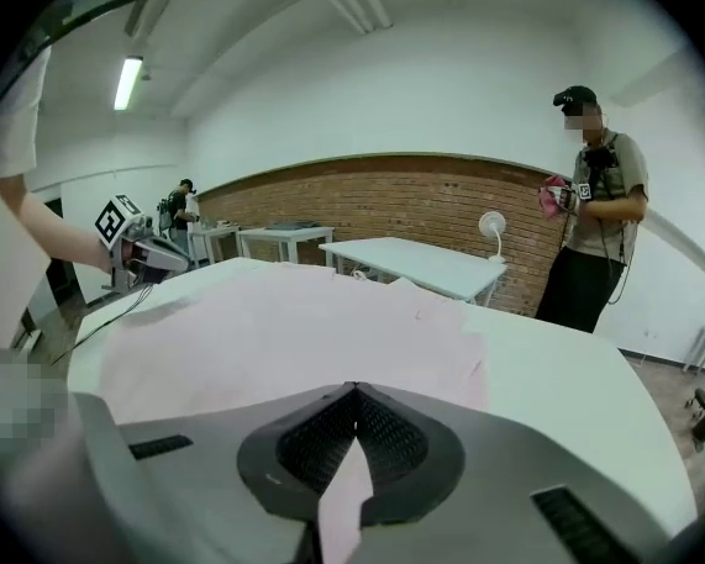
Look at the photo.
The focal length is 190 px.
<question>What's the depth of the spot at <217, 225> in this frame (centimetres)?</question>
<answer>Around 265.1 centimetres</answer>
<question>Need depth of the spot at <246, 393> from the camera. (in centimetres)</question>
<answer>Around 15.5 centimetres</answer>
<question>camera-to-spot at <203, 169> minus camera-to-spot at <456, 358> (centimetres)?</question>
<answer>Around 226.6 centimetres</answer>
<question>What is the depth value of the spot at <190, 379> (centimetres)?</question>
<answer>Around 16.4 centimetres</answer>
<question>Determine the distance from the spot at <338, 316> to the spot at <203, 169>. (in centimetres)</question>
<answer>Around 390.0 centimetres</answer>
